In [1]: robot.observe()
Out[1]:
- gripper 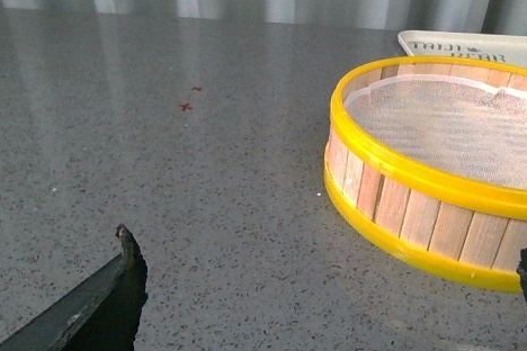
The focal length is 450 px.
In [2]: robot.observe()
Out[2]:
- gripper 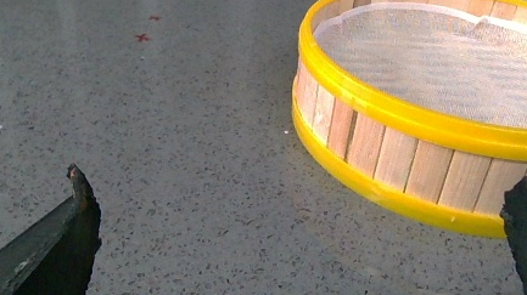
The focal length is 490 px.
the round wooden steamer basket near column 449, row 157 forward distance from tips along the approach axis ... 0.12 metres.
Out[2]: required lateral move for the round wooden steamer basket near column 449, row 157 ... Right.
